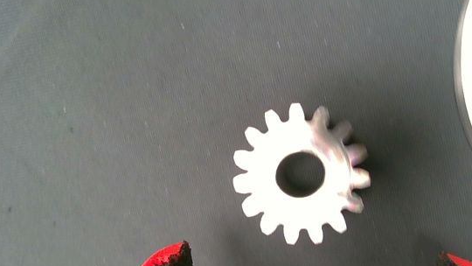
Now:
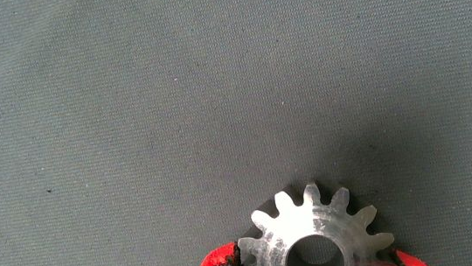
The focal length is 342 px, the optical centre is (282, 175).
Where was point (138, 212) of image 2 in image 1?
[146, 144]
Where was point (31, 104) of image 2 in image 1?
[47, 48]
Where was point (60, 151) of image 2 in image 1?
[75, 91]
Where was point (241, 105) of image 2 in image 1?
[238, 45]
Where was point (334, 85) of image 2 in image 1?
[322, 25]
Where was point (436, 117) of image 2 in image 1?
[413, 54]
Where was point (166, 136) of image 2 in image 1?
[171, 75]
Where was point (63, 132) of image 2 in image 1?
[77, 73]
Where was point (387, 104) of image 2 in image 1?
[369, 42]
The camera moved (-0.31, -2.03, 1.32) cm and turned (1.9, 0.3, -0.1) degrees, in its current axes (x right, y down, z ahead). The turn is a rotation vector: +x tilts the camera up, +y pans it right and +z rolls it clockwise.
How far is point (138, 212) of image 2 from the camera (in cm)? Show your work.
Same point in image 1: (146, 144)
Lens distortion: small
Without the rotation = (146, 144) rotated by (-1.9, -0.3, 0.1) degrees = (144, 155)
Shift in y = 155 − 212 = -57 px
Pixels from centre = 155 − 175 = -20 px
Depth = (focal length × move down − pixels from centre × move ahead) / shift = (342 × (-2.03) − (-20) × 1.32) / (-57) = (-694.26 − (-26.4)) / (-57) = -667.86 / (-57) = 11.7 cm
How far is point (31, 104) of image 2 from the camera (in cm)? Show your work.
Same point in image 1: (47, 48)
Lens distortion: small
Without the rotation = (47, 48) rotated by (-1.9, -0.3, 0.1) degrees = (47, 60)
Shift in y = 60 − 104 = -44 px
Pixels from centre = 60 − 175 = -115 px
Depth = (focal length × move down − pixels from centre × move ahead) / shift = (342 × (-2.03) − (-115) × 1.32) / (-44) = (-694.26 − (-151.8)) / (-44) = -542.46 / (-44) = 12.3 cm
